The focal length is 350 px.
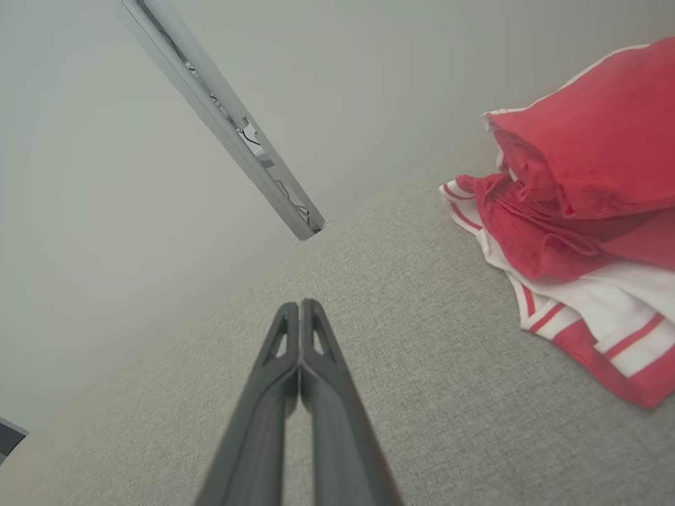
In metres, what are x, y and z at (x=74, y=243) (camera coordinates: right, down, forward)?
(-0.478, -0.017, 0.573)

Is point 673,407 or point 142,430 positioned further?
point 142,430

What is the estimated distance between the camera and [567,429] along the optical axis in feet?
0.51

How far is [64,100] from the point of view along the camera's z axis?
1.539 feet

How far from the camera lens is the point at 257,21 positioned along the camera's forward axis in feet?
1.54

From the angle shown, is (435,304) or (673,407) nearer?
(673,407)

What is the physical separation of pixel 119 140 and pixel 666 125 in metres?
0.62

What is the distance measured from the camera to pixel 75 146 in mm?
501

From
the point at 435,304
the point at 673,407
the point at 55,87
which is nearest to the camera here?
the point at 673,407

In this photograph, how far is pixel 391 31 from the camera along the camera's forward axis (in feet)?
1.67

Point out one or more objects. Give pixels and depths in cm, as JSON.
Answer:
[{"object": "garment", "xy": [606, 211], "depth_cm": 16.7}]

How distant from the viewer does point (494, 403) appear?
0.18m

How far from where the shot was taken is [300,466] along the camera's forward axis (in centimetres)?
20.1

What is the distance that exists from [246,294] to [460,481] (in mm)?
310

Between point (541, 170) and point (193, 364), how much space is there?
1.152 feet

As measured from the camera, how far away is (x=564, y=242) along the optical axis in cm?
19.7

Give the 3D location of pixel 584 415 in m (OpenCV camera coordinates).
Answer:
(0.105, 0.069, 0.157)

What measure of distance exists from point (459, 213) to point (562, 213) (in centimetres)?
11.6
